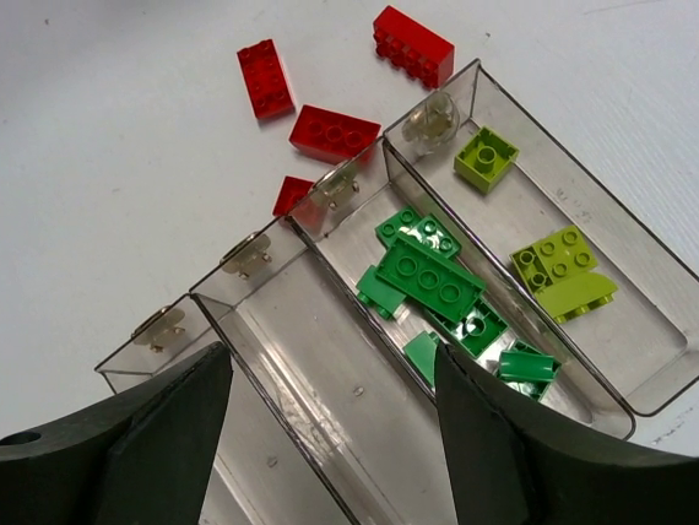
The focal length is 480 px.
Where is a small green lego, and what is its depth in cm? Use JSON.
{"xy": [483, 160], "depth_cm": 34.8}
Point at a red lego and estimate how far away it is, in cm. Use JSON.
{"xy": [413, 48], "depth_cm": 35.3}
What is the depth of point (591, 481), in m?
0.05
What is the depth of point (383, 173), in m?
0.34
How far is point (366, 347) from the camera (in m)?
0.35
